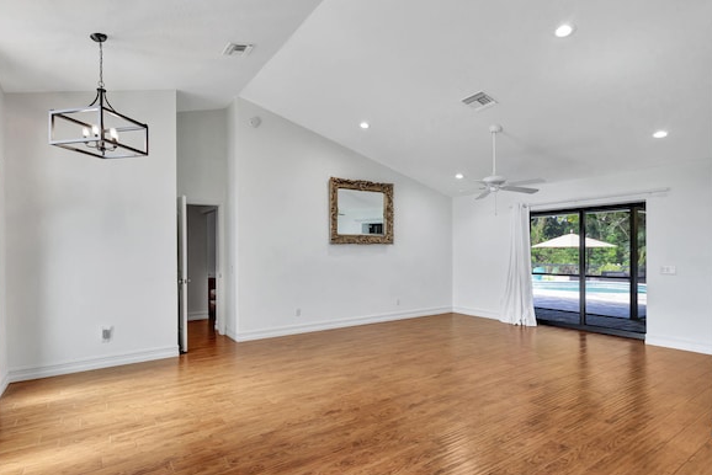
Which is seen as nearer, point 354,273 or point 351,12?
point 351,12

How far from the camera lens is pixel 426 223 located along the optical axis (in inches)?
324

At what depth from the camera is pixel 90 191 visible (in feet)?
14.3

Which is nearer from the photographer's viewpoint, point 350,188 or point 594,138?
point 594,138

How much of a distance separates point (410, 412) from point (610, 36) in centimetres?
376

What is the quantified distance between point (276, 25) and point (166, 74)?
4.97ft

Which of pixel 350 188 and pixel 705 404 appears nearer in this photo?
pixel 705 404

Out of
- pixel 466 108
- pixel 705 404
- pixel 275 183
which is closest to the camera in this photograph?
pixel 705 404

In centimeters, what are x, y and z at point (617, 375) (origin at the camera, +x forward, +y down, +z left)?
(436, 155, -291)

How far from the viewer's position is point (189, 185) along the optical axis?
593cm

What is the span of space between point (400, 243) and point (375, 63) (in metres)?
3.95

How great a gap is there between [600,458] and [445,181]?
577 cm

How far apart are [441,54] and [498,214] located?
4.42m

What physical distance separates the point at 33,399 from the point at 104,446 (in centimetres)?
146

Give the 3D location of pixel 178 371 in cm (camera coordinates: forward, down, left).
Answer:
(437, 156, 208)

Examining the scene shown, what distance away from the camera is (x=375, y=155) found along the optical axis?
23.7 feet

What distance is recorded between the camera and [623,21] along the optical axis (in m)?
3.34

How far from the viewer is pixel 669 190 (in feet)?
18.8

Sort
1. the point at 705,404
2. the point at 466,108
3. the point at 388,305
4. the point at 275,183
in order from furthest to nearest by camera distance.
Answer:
1. the point at 388,305
2. the point at 275,183
3. the point at 466,108
4. the point at 705,404

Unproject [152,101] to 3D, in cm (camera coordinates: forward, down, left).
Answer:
(481, -173, 260)

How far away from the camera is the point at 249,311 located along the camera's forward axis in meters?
5.86

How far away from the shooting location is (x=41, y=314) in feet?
13.4

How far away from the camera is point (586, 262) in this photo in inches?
273
